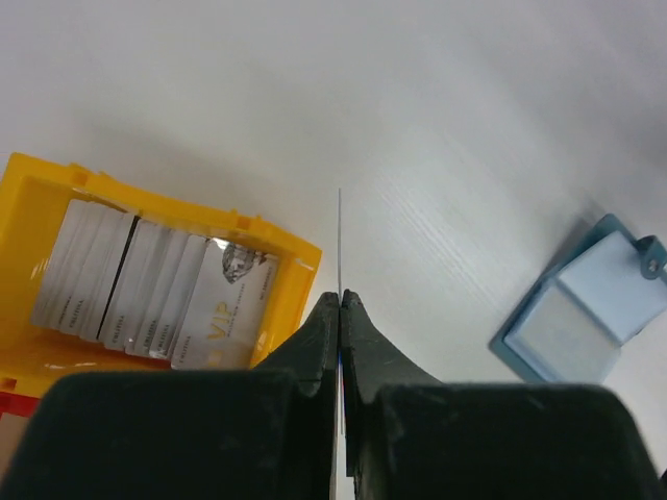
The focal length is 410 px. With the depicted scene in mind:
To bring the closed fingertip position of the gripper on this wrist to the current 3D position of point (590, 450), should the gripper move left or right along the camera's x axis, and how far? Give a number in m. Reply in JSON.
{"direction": "right", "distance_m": 0.018}

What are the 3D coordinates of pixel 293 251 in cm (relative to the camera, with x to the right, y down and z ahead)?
(-2.9, 0.1, 26.1)

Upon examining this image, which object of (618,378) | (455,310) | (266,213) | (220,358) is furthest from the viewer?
(618,378)

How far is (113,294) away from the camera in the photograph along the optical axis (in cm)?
26.7

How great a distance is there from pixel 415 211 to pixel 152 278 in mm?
204

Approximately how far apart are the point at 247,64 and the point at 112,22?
0.097m

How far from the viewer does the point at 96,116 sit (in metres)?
0.285

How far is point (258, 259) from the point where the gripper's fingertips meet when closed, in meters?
0.154

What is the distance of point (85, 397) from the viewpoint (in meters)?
0.033

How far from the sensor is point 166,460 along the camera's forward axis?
0.099 ft

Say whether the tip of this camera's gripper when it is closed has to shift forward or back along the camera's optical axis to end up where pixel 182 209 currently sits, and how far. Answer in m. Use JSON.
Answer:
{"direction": "forward", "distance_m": 0.075}

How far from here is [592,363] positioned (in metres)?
0.352

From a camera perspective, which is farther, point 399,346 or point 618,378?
point 618,378

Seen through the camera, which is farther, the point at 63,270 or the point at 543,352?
the point at 543,352

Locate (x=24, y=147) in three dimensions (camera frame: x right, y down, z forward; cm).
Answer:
(-21.5, -7.1, 27.5)

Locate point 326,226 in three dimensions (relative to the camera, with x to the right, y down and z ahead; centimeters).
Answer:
(-0.9, -1.9, 31.8)

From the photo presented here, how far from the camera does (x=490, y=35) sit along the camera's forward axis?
1.149 ft

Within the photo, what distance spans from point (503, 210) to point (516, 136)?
2.62 inches

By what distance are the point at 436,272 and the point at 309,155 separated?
14.0 centimetres

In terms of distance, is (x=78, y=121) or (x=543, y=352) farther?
(x=543, y=352)

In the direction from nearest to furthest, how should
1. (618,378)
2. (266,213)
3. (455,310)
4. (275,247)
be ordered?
(275,247) → (266,213) → (455,310) → (618,378)

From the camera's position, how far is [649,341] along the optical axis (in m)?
0.382

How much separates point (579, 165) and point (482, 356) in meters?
0.196

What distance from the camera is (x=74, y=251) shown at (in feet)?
0.857

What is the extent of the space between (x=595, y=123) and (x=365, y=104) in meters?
0.221

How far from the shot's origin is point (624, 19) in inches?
14.94

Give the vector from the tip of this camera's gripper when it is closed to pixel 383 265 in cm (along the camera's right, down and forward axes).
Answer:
(3.4, -0.8, 17.8)
